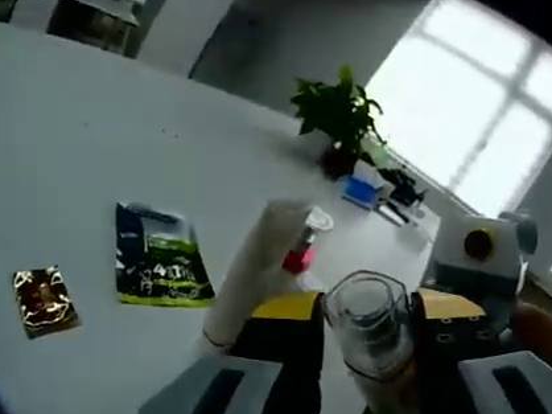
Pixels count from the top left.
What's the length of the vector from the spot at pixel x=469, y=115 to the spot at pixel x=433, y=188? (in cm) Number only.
72.1
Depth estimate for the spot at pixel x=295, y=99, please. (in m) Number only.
1.050
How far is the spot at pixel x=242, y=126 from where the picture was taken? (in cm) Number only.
96.3
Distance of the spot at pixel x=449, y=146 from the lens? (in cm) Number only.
197.8
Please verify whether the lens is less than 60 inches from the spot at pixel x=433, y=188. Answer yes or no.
no
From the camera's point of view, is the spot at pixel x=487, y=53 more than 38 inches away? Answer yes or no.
yes
